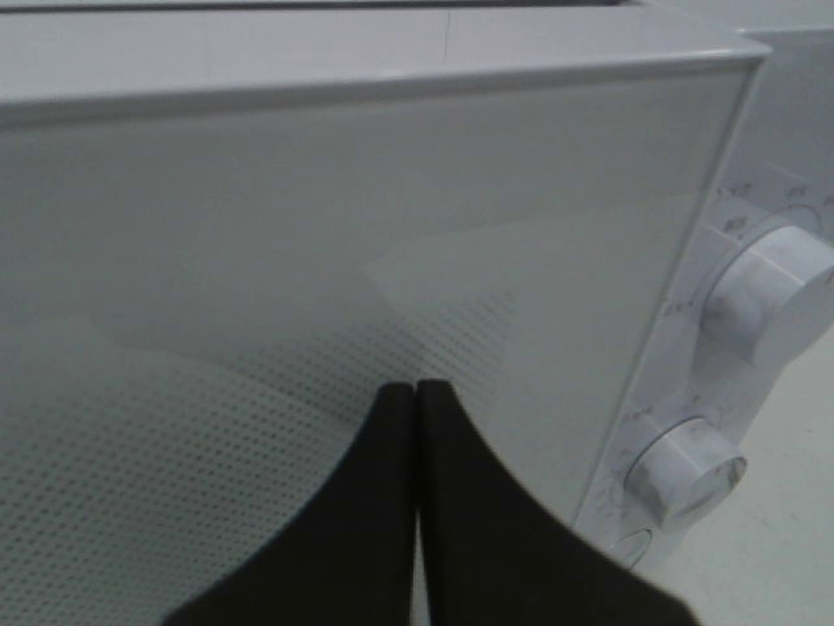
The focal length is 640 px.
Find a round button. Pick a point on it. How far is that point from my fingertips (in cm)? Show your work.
Where the fingertips would meet: pixel (414, 453), depth ≈ 12.1 cm
Round button: pixel (693, 466), depth ≈ 20.1 cm
Ahead = object depth − fingertip depth = 20.1 − 12.1 = 8.0 cm
Right of the fingertips ≈ 8.6 cm
Down from the fingertips ≈ 2.4 cm
Straight-line distance = √(ahead² + right² + down²) = √(8.0² + 8.6² + 2.4²) = 12.0 cm
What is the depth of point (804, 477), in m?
0.365
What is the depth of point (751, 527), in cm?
33.8
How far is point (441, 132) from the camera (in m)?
0.101
